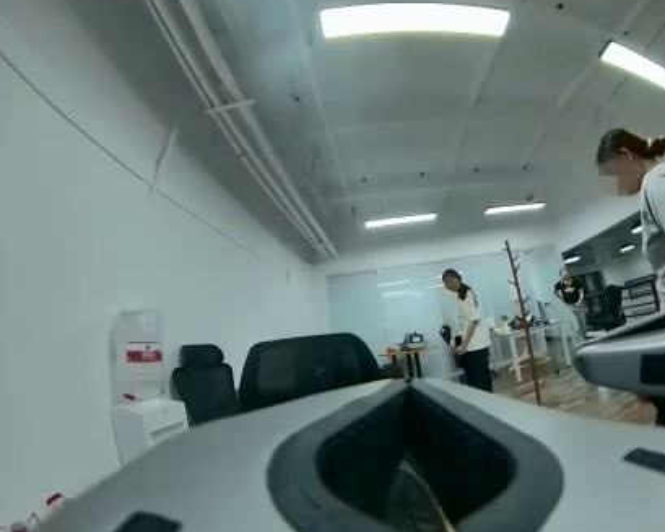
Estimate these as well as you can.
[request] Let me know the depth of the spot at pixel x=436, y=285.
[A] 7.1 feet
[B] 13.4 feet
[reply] B
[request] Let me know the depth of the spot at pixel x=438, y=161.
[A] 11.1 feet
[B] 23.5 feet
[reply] A
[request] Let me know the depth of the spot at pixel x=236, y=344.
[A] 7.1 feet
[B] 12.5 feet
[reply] A
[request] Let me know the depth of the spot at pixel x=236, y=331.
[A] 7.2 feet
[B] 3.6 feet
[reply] A
